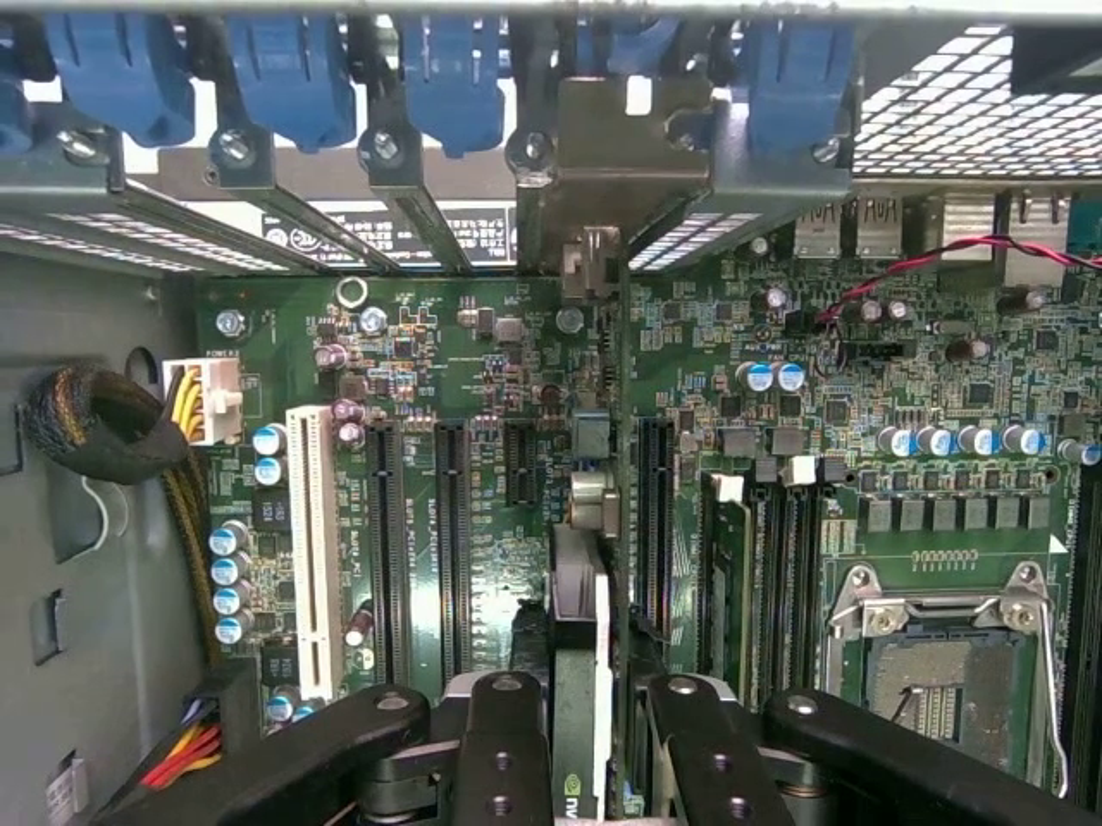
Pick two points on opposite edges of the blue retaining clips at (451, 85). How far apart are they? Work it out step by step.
Actual span ≈ 1.1 cm
Edge pixels: (405, 88), (496, 83)
Apparent span = √((496 − 405)² + (88 − 83)²) = 91 px
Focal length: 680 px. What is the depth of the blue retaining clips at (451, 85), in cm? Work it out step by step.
Depth = focal length × actual span ÷ apparent span = 680 × 1.1 ÷ 91 = 8.2 cm
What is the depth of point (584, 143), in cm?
9.4
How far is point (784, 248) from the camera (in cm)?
19.4
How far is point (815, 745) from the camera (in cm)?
9.1
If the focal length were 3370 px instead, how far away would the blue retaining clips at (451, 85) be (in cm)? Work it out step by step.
Depth = focal length × actual span ÷ apparent span = 3370 × 1.1 ÷ 91 = 40.7 cm
